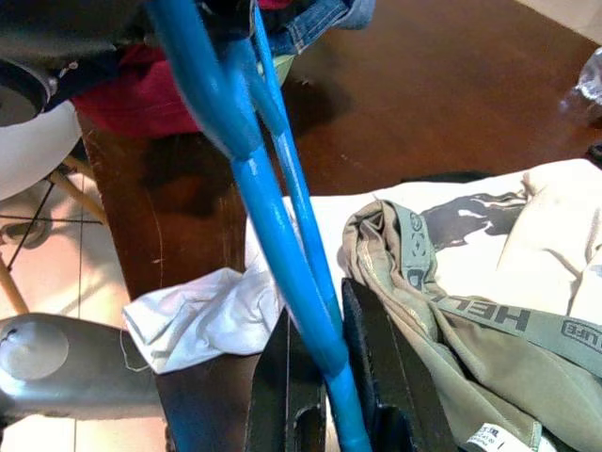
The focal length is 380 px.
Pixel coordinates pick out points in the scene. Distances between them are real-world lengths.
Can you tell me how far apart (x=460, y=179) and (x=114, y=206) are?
0.998 feet

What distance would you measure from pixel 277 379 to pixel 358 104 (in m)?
0.380

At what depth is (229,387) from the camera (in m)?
0.241

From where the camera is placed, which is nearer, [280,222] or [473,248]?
[280,222]

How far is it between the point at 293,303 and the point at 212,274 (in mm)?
213

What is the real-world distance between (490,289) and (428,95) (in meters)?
0.264

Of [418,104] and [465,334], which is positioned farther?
[418,104]

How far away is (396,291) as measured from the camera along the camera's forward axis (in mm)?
238

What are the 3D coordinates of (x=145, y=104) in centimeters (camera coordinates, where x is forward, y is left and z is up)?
(28.0, 11.4, 8.3)

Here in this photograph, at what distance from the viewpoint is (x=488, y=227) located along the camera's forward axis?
0.267m

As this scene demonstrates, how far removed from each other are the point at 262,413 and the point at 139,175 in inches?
12.84

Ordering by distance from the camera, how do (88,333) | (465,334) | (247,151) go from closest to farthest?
(247,151) < (465,334) < (88,333)

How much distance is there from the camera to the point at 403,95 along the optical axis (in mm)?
425

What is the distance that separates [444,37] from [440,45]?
0.023m

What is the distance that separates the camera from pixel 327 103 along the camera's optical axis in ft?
1.367

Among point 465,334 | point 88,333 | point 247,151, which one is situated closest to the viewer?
point 247,151

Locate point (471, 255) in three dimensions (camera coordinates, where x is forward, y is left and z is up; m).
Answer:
(0.253, -0.114, -0.025)

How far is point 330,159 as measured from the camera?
36.2 cm

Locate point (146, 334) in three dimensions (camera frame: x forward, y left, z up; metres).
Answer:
(0.249, 0.101, -0.076)

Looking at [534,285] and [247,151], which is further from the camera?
[534,285]

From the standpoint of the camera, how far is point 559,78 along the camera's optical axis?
450mm

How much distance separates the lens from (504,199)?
0.278 metres

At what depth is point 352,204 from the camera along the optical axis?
1.021 feet
